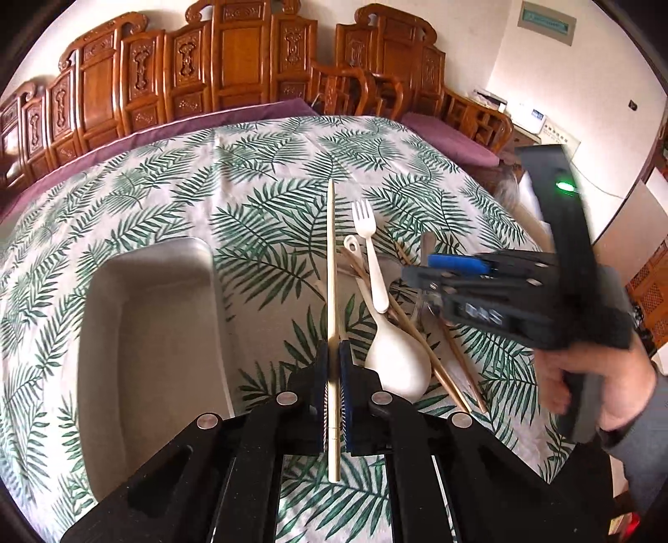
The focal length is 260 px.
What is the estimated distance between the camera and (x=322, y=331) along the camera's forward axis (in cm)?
21.7

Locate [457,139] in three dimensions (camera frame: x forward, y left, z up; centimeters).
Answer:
(93.8, -56.3, 65.9)

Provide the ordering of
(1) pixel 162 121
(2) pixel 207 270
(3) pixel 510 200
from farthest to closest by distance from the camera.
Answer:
(3) pixel 510 200, (1) pixel 162 121, (2) pixel 207 270

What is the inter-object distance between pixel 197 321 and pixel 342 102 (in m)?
0.88

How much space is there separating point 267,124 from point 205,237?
0.38 metres

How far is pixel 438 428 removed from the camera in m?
0.07

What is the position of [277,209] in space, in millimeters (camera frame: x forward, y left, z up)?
(304, 69, 93)

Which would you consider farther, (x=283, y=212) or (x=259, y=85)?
(x=259, y=85)

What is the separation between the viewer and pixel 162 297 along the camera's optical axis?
0.672 ft

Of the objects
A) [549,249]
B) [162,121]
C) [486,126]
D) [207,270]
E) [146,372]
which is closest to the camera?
[146,372]

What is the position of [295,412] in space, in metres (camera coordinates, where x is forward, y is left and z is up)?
(0.075, 0.012, -0.041)

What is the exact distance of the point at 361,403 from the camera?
7.9 cm

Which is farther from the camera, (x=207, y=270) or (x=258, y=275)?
(x=258, y=275)

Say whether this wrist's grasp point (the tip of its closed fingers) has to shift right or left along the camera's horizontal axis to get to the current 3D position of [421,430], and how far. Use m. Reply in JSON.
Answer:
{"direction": "right", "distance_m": 0.025}

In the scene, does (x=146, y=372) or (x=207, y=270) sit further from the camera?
(x=207, y=270)

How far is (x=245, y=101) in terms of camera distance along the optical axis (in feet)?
2.94

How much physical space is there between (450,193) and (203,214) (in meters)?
0.39

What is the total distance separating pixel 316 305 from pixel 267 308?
4.4 centimetres

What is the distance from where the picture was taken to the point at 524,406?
18.8 centimetres

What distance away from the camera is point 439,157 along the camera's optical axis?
0.51 m

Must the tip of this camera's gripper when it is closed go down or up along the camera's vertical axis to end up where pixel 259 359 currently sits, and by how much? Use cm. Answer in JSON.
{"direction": "down", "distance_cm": 2.5}

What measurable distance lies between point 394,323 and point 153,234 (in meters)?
0.29

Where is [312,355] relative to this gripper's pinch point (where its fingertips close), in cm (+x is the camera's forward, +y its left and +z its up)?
(7.3, 1.7, -2.3)

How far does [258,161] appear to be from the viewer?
1.228 feet

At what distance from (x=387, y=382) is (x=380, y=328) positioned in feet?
0.15

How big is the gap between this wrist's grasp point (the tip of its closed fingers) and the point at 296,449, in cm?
6.9

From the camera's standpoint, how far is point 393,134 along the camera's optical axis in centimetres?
54.7
